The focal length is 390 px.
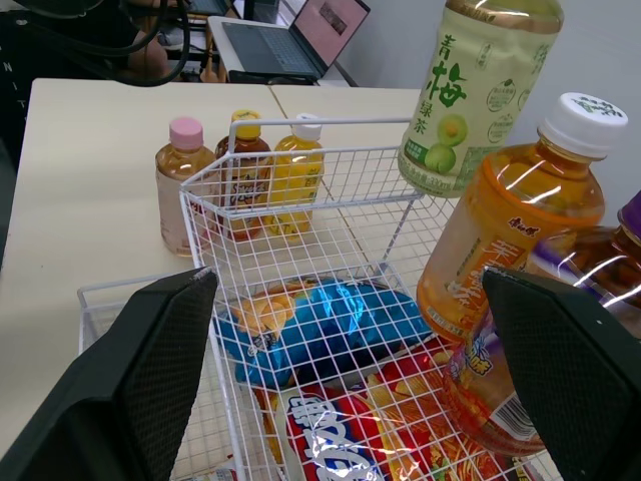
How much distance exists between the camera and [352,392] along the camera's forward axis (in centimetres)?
29.4

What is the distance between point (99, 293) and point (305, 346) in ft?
0.784

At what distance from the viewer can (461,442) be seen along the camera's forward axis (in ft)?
0.884

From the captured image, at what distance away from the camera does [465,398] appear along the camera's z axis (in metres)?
0.225

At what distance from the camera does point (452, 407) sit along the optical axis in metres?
0.244

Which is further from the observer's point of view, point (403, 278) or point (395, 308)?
point (403, 278)

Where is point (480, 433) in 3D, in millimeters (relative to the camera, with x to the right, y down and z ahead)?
(94, 110, 226)

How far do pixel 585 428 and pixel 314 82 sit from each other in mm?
1236

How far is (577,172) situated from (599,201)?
24 millimetres

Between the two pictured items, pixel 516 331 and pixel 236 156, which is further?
pixel 236 156

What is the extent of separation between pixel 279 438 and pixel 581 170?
0.835 feet

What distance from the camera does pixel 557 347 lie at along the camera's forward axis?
73mm

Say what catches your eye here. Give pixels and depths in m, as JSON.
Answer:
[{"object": "laptop", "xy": [291, 29], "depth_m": 1.384}]

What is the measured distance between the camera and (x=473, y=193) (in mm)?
214

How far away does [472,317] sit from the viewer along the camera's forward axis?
0.255m

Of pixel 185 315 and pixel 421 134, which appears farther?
pixel 421 134

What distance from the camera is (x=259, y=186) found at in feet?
1.446

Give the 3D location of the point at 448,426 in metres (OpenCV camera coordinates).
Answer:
(0.093, 0.131, 0.280)
